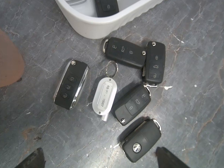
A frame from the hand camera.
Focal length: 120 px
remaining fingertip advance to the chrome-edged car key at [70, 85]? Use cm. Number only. 8.2
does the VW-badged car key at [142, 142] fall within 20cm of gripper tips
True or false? True
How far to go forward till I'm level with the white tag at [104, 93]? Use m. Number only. 0.090
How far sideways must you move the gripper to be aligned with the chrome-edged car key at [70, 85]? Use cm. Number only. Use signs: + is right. -4.0
